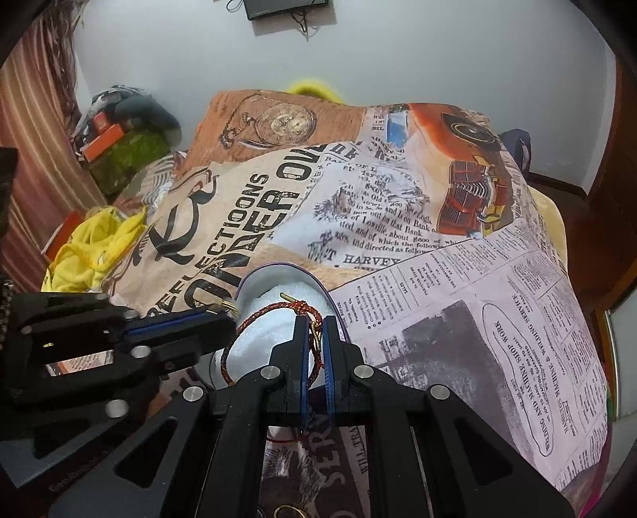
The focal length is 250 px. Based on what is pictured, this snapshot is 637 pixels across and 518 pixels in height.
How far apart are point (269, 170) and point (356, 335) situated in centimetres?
21.6

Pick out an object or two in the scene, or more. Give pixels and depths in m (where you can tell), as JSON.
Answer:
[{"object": "purple-rimmed tin", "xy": [319, 284], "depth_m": 0.157}, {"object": "red cord bracelet", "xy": [272, 307]}, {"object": "gold ring", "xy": [288, 511]}]

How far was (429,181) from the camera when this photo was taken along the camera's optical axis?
26.9 centimetres

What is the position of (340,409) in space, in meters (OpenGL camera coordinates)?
(0.009, -0.045, -0.066)

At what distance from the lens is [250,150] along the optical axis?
0.42 metres

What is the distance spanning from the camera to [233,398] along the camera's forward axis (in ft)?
0.21

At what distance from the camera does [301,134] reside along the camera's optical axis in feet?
1.46

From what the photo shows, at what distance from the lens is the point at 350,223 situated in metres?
0.21

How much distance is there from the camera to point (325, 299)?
0.16 meters

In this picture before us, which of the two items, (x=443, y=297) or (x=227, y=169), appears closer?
(x=443, y=297)

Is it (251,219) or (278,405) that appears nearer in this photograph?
(278,405)

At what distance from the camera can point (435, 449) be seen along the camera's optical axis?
0.05m

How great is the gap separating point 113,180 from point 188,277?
1574 millimetres

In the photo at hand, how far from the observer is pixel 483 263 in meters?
0.18

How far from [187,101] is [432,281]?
1.66 metres

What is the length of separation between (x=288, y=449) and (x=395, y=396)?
3.66 inches

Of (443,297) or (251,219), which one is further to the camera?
(251,219)

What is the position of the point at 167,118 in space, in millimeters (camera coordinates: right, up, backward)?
(-920, 931, -1179)
